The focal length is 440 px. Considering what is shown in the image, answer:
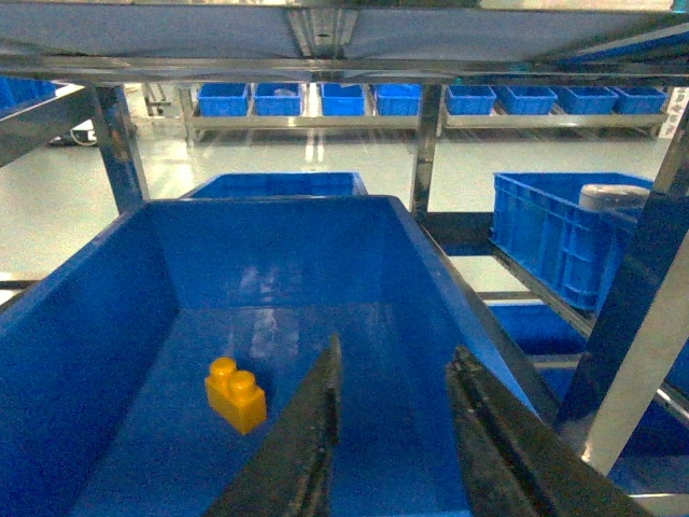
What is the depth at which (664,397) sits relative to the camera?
21.17 inches

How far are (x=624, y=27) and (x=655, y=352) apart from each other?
0.676ft

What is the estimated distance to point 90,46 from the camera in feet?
1.167

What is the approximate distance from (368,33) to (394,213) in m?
0.286

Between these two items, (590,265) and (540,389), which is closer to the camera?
(540,389)

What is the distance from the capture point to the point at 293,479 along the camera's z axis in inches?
2.52

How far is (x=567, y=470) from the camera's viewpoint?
0.213ft

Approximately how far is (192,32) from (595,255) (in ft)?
2.011

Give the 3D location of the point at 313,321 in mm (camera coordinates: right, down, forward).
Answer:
(-58, 76, 625)

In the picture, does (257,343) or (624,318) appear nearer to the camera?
(624,318)

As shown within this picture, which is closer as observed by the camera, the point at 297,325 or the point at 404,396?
the point at 404,396

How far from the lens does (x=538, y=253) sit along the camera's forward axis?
0.826m

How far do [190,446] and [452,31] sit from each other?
429mm

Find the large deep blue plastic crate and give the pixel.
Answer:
[130,312]

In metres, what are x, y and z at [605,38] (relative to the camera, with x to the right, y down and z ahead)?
(0.171, -0.157, 0.295)

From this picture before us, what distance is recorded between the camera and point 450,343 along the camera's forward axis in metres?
0.337

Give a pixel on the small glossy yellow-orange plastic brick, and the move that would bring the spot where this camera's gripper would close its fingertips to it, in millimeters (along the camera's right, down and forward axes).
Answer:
(235, 393), offset (-124, 99, 323)

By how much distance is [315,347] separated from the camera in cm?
57.2

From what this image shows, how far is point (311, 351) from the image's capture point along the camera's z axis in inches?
22.27
